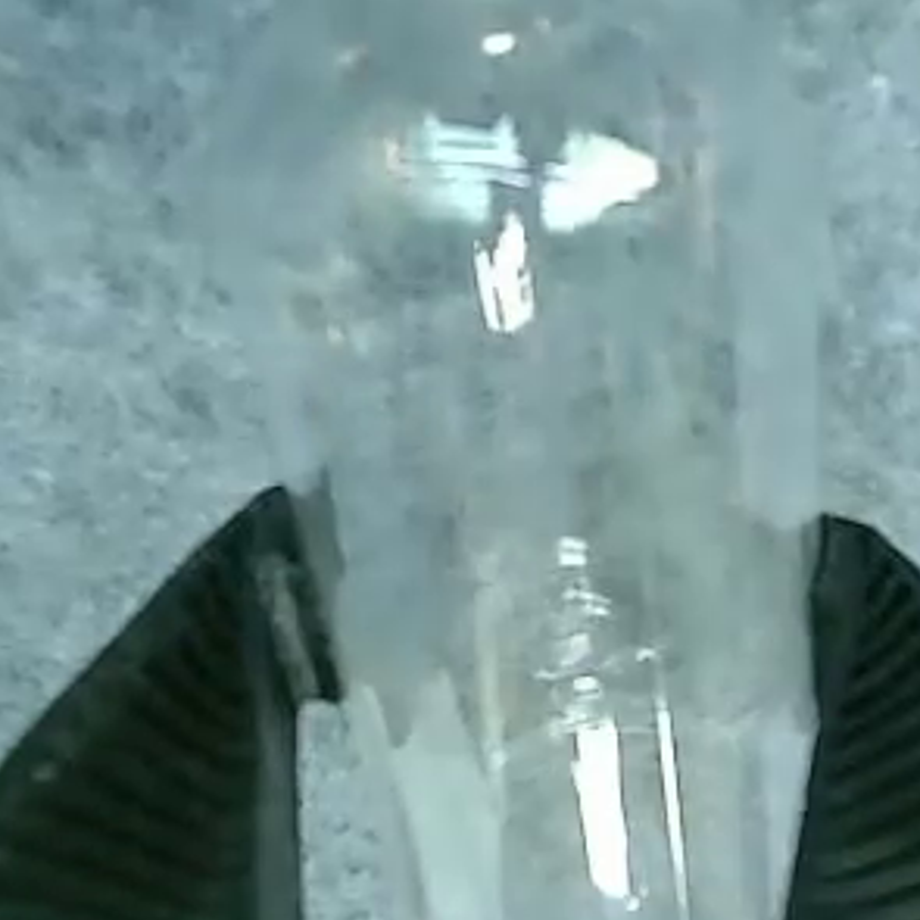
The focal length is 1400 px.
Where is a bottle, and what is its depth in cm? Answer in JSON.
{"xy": [516, 207], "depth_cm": 12.1}
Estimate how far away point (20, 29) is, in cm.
12.5
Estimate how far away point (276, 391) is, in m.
0.139
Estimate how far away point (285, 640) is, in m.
0.106
